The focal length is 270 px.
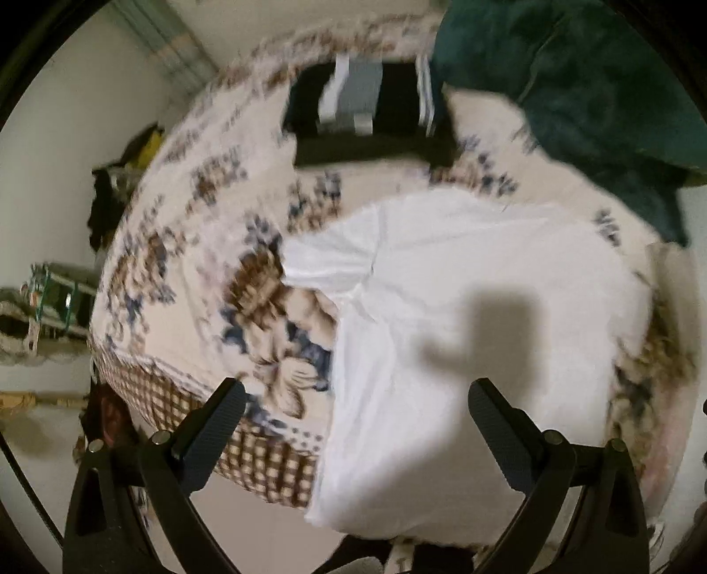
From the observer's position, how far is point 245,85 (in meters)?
0.562

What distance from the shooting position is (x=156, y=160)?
23.66 inches

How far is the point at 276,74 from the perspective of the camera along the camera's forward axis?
1.754ft

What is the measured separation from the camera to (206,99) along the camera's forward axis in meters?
0.626

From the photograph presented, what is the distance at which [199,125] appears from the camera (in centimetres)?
56.2

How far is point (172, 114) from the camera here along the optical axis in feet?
4.184
